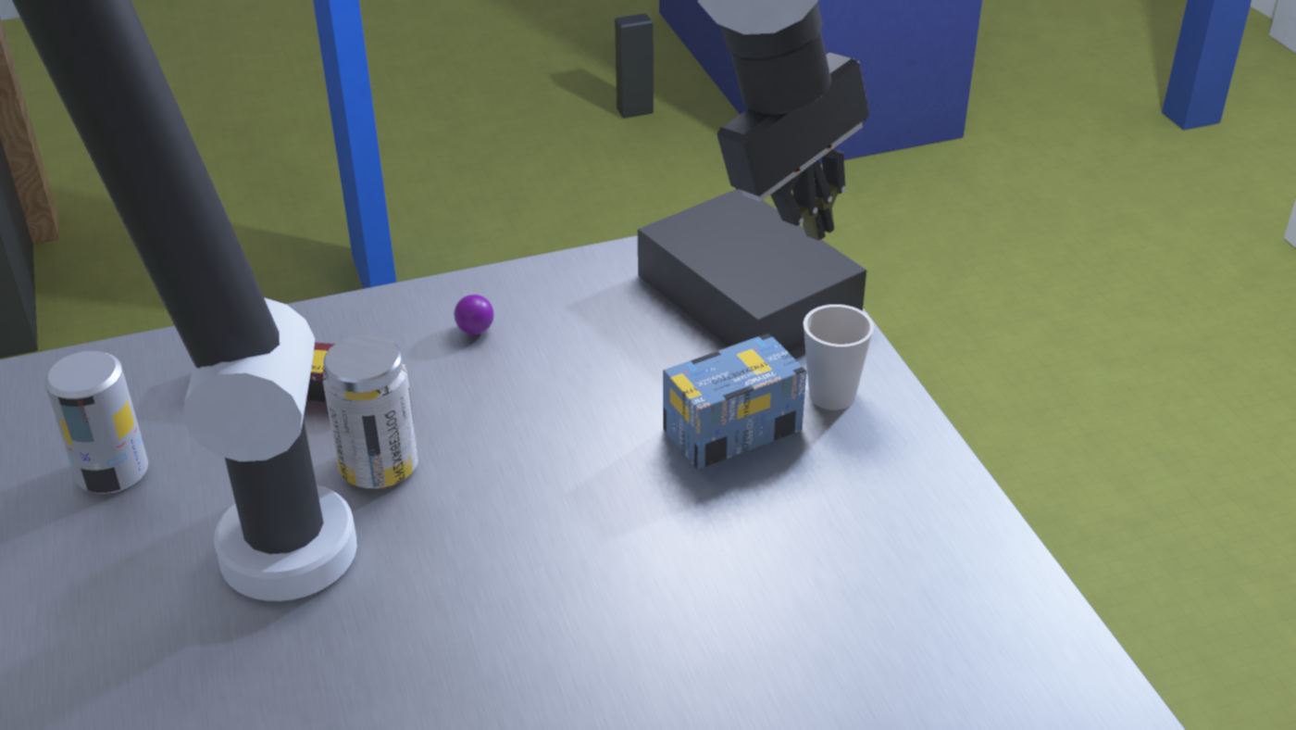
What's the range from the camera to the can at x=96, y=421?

Roughly 1.36 m

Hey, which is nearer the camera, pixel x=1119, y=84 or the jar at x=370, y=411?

The jar at x=370, y=411

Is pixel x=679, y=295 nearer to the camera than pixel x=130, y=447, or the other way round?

Pixel x=130, y=447

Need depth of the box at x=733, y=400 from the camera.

Roughly 1.40 m

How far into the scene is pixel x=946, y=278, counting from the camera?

Roughly 3.14 m

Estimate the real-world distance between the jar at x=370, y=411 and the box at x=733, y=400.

Roughly 0.33 m

